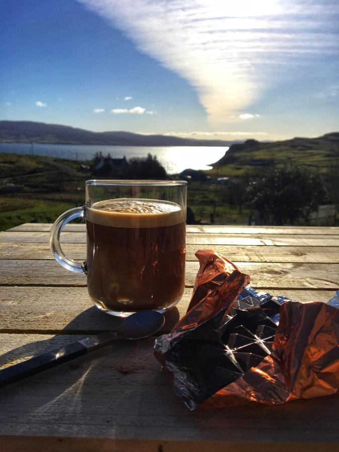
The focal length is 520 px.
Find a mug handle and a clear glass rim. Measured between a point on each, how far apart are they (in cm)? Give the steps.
Mug handle: pixel (57, 242), depth ~ 42.9 cm
Clear glass rim: pixel (134, 183), depth ~ 39.7 cm
Gap in the image plane ~ 8.1 cm
Depth gap = 42.9 - 39.7 = 3.2 cm
Total distance = sqrt(gap in the image plane**2 + depth gap**2) = sqrt(8.1**2 + 3.2**2) = 8.7 cm
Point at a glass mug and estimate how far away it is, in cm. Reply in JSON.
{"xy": [130, 243], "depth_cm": 38.4}
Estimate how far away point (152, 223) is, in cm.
38.5
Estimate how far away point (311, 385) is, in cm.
30.4
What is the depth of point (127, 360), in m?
0.341
